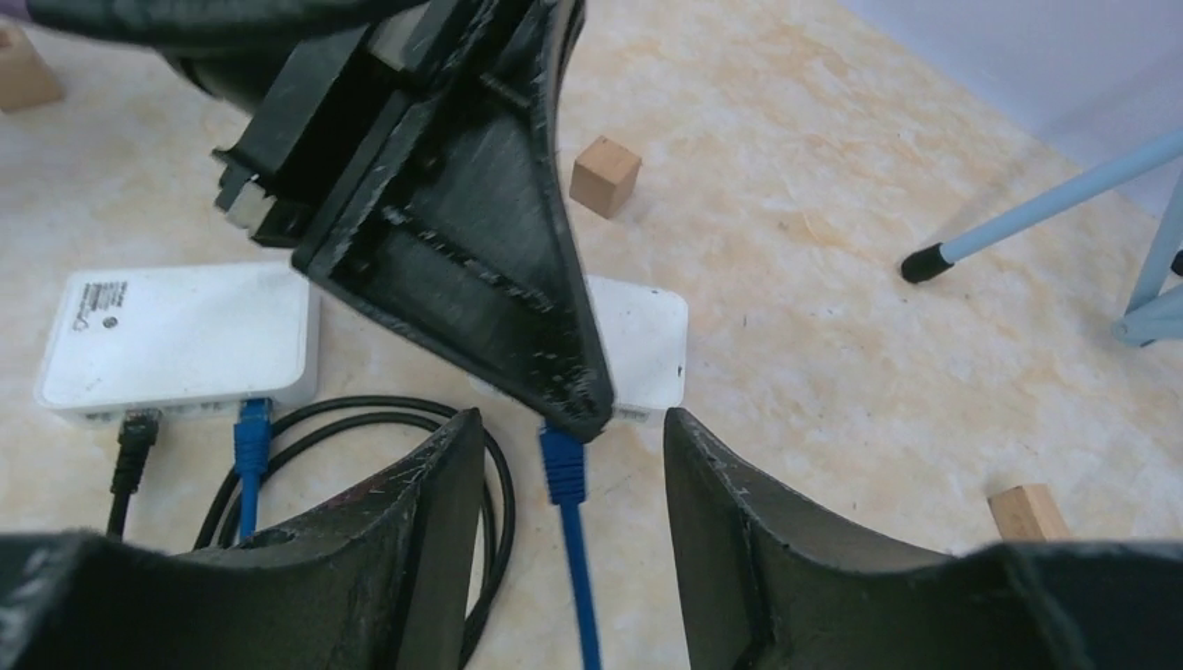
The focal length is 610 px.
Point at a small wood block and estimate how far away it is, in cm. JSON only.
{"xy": [606, 173], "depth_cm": 34.5}
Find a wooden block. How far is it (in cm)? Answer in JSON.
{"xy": [1024, 510], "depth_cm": 29.0}
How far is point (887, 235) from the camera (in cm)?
39.9
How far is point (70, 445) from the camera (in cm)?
25.5
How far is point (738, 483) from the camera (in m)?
0.096
